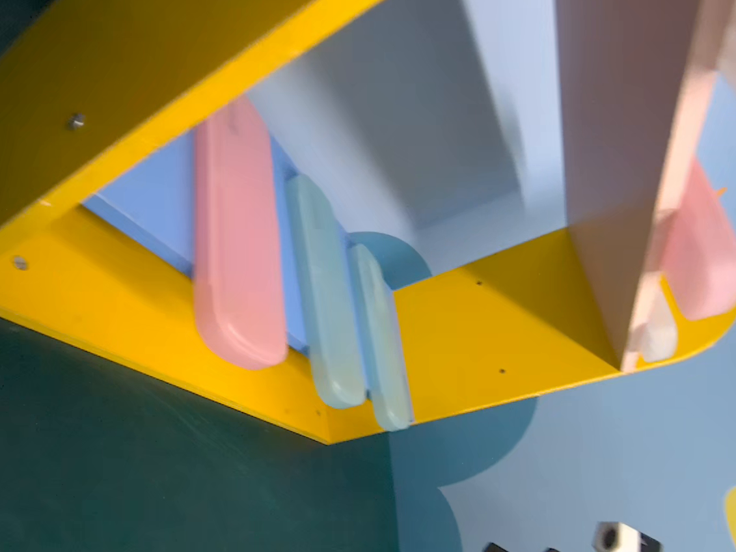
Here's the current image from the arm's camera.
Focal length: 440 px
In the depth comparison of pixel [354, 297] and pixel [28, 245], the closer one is pixel [28, 245].
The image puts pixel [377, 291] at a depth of 532 millimetres.
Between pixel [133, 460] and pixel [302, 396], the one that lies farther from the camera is pixel [302, 396].
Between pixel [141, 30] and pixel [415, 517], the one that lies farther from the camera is pixel [415, 517].
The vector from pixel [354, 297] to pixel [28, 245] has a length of 316 millimetres.
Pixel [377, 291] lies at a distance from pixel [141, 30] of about 357 millimetres.
